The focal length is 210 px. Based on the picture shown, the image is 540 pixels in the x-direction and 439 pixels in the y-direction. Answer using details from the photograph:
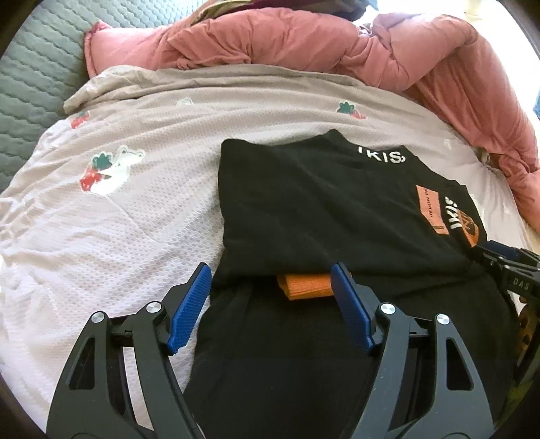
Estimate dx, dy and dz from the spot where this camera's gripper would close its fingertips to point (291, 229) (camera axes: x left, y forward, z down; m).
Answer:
(-0.016, 0.022, -0.025)

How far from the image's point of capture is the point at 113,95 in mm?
317

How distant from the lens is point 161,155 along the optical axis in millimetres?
225

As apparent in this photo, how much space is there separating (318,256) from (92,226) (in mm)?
216

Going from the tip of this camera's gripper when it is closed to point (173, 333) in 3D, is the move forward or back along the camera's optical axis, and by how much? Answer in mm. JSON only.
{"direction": "back", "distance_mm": 68}

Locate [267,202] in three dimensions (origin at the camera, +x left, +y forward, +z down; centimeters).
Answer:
(0.2, 17.4, -1.1)

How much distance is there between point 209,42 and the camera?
1.027ft

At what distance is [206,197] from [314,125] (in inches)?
7.48

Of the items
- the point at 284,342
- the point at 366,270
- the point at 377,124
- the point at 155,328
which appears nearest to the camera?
the point at 155,328

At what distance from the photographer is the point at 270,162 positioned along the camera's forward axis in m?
0.205

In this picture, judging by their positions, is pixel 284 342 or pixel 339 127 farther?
pixel 339 127

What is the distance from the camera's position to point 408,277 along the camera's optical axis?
0.139 m

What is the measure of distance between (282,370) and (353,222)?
125 millimetres

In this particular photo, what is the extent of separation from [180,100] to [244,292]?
0.360 metres

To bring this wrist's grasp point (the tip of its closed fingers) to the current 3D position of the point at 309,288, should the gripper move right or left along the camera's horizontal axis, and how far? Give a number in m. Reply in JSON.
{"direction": "right", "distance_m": 0.026}

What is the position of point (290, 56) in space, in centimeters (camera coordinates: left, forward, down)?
(-4.6, 35.5, -34.8)

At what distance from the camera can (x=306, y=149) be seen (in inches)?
9.54

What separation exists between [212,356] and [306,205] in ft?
0.436

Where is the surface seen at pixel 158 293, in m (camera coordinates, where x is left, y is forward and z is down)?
(0.082, 0.130, 0.057)

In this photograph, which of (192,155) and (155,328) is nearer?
(155,328)

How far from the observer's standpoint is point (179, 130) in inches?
9.82

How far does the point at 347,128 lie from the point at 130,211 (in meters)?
0.311

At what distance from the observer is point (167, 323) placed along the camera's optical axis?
0.217ft

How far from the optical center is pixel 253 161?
0.208 m

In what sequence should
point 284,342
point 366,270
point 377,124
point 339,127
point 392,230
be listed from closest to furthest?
point 284,342 → point 366,270 → point 392,230 → point 339,127 → point 377,124

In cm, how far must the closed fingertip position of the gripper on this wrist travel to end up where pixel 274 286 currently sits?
1.6
